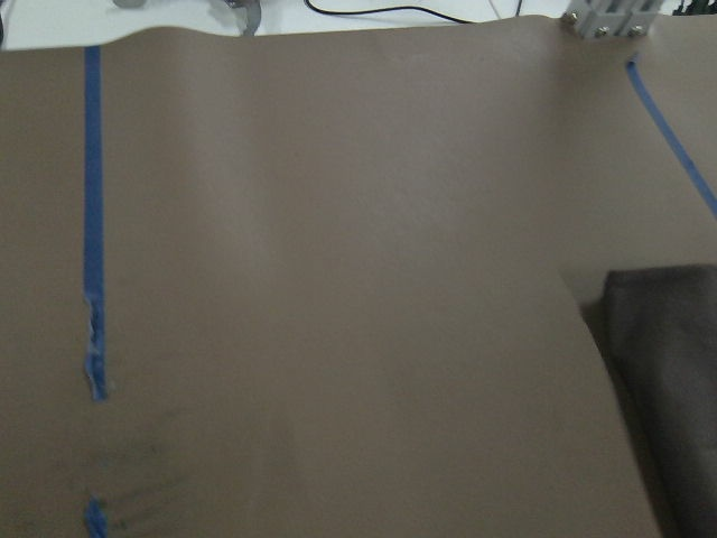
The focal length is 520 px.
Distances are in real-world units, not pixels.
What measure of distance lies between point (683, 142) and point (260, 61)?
0.315m

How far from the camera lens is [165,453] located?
24.1 cm

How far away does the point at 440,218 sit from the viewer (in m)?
0.325

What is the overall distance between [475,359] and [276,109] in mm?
208

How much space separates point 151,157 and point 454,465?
0.247 m

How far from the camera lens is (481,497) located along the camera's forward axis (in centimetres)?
24.9

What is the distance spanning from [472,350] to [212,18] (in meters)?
0.452

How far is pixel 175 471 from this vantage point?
0.238 m

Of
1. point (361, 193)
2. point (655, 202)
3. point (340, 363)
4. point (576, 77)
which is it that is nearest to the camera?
point (340, 363)

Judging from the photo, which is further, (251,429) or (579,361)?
(579,361)

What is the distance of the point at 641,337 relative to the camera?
0.298m

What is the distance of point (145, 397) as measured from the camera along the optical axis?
9.90 inches

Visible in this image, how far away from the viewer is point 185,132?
33.0 centimetres

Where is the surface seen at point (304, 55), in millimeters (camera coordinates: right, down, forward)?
(-40, -157, 378)

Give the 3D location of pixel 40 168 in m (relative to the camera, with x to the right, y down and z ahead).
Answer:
(-0.186, -0.060, 0.304)

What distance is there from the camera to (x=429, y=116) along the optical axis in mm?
365

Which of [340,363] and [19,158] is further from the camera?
[19,158]

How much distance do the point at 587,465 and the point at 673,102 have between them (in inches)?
11.80

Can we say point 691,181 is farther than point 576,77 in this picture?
No

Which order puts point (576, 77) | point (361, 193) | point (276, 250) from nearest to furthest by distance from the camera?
point (276, 250), point (361, 193), point (576, 77)

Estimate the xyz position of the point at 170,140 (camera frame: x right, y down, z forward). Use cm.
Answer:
(-11.8, -8.2, 32.6)

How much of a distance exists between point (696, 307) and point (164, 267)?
313 mm

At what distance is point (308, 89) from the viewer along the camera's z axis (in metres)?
0.363
